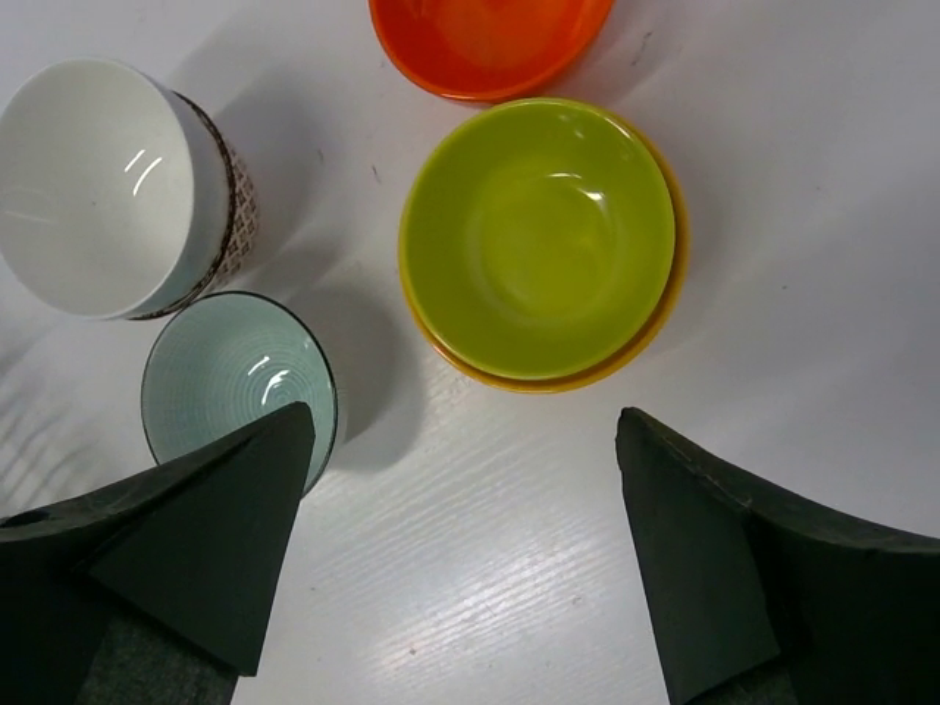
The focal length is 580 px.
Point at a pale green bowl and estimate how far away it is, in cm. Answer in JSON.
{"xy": [237, 356], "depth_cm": 29.9}
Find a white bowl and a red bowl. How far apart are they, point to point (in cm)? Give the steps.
White bowl: pixel (115, 182), depth ≈ 29.0 cm
Red bowl: pixel (464, 50), depth ≈ 27.5 cm
Offset across the image ≈ 18.7 cm
Depth offset = 29.0 − 27.5 = 1.5 cm
Straight-line distance = √(offset across the image² + depth offset²) = √(18.7² + 1.5²) = 18.8 cm
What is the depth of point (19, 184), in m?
0.274
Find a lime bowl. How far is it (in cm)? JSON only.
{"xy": [544, 241], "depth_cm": 27.2}
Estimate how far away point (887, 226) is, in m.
0.253
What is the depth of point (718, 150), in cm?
27.1
